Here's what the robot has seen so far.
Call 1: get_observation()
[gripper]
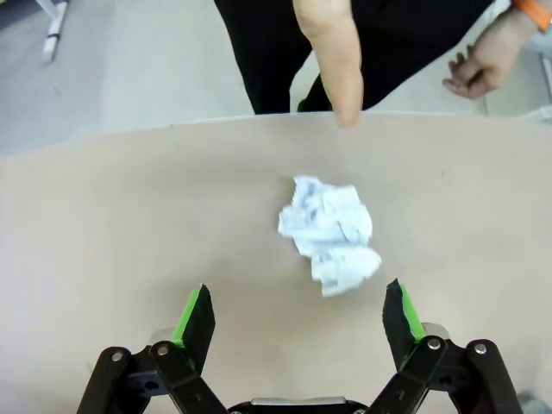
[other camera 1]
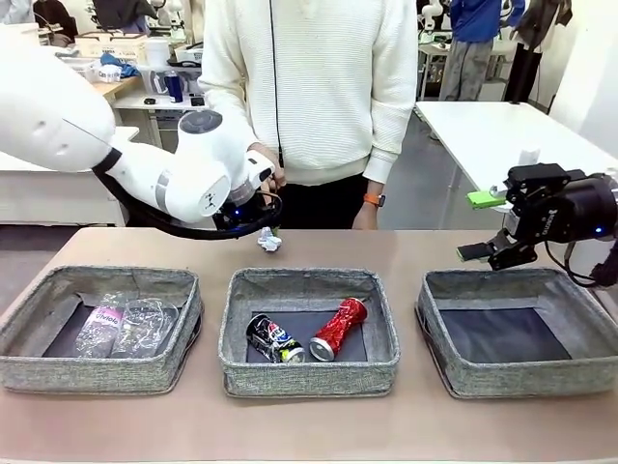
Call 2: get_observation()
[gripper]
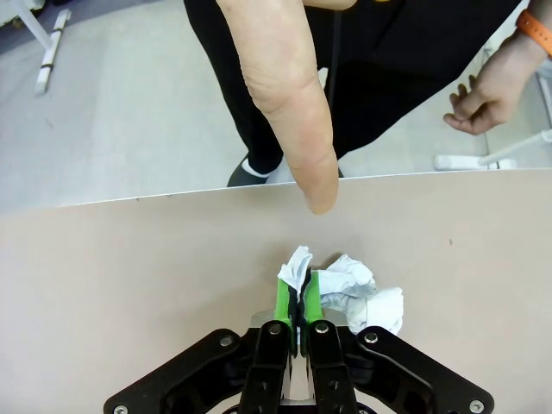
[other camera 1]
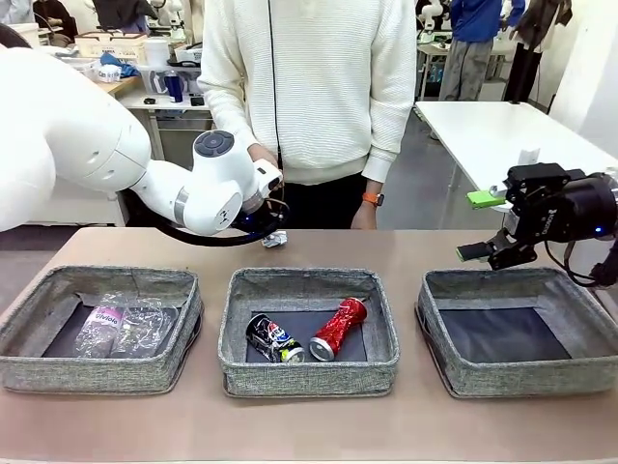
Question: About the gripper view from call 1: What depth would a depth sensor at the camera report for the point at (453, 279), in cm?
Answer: 20.9

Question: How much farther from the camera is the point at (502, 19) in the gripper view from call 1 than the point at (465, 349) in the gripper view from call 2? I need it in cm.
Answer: 7.7

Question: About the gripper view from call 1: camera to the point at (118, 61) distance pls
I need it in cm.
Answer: 102.0

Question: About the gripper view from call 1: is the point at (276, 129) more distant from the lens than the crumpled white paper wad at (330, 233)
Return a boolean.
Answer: true

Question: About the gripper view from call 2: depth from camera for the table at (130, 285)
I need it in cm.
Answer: 16.5

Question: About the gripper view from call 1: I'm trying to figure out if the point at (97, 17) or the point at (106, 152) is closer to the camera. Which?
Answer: point at (106, 152)

